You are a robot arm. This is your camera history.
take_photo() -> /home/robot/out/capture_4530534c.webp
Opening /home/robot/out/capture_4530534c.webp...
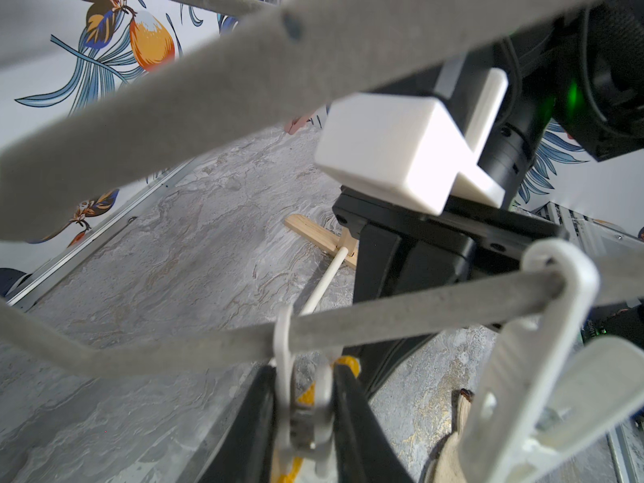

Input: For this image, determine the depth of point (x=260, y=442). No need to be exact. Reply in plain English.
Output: From the lens, point (x=260, y=442) is about 7 cm away.
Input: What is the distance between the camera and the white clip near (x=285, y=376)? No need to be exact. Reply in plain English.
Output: The estimated depth of the white clip near (x=285, y=376) from the camera is 8 cm.
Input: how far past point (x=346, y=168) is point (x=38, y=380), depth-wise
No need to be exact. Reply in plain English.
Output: Measured from the camera, point (x=38, y=380) sits behind point (x=346, y=168) by 20 cm.
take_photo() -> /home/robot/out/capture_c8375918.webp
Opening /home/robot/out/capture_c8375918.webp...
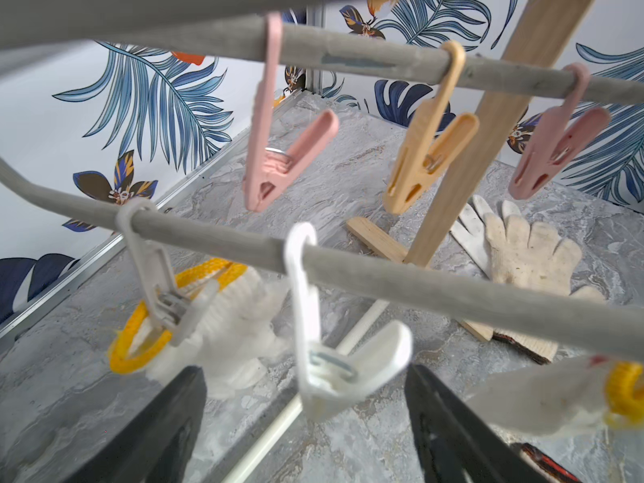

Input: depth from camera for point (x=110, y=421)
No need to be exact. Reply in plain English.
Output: The range from the camera to point (x=110, y=421) is 27 cm.
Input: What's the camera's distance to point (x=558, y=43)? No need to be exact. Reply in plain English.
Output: Point (x=558, y=43) sits 16 cm from the camera.
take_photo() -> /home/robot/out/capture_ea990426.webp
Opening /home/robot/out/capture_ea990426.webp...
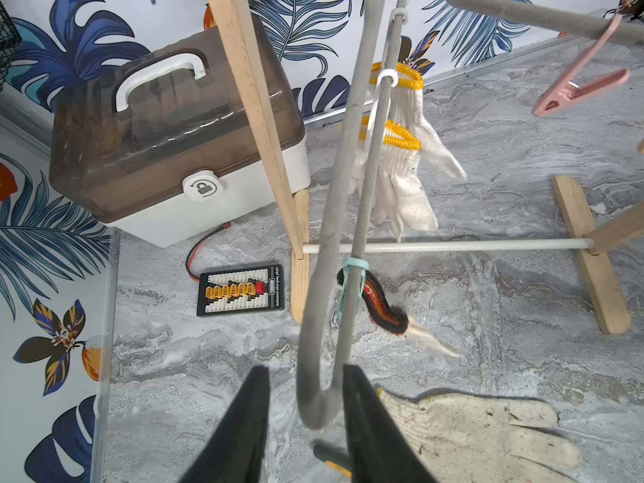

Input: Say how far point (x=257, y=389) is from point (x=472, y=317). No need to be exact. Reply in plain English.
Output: Point (x=257, y=389) and point (x=472, y=317) are 41 cm apart.
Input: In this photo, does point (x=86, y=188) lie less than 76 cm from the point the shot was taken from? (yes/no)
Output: Yes.
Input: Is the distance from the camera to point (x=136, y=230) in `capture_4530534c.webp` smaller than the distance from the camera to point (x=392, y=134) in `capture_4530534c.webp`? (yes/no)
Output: No.
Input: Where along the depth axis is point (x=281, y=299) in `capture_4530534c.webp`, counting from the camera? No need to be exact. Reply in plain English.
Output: From the lens, point (x=281, y=299) in `capture_4530534c.webp` is about 38 cm away.
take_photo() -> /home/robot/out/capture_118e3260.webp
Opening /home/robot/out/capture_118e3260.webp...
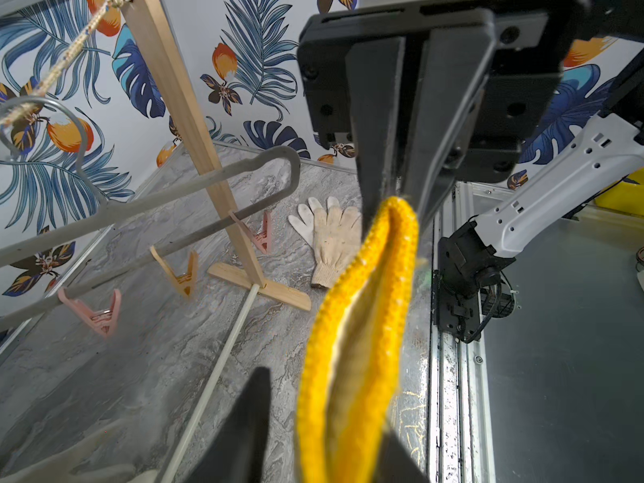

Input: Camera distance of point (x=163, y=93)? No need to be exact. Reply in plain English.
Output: Seen from the camera, point (x=163, y=93) lies at a depth of 21 cm.
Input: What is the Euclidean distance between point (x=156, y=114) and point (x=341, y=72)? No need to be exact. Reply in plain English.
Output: The Euclidean distance from point (x=156, y=114) to point (x=341, y=72) measures 80 cm.
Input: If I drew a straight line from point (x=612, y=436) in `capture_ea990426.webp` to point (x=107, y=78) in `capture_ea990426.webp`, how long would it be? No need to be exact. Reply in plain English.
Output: As the crow flies, point (x=612, y=436) in `capture_ea990426.webp` to point (x=107, y=78) in `capture_ea990426.webp` is 77 cm.
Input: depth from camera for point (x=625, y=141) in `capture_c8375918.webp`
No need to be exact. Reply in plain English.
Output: The camera sees point (x=625, y=141) in `capture_c8375918.webp` at a depth of 49 cm.
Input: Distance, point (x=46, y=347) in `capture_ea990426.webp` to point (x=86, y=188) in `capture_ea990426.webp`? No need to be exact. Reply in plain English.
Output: Measured point to point, point (x=46, y=347) in `capture_ea990426.webp` and point (x=86, y=188) in `capture_ea990426.webp` are 25 cm apart.
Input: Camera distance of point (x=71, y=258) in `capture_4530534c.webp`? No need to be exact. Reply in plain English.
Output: The camera depth at point (x=71, y=258) in `capture_4530534c.webp` is 36 cm.
